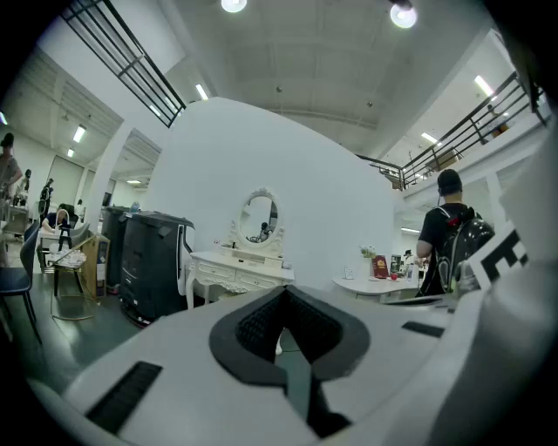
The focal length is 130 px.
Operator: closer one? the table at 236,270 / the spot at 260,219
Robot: the table at 236,270
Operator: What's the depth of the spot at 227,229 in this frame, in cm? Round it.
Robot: 151cm
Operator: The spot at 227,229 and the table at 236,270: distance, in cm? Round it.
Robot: 62cm
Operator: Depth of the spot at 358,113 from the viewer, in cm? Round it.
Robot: 338cm
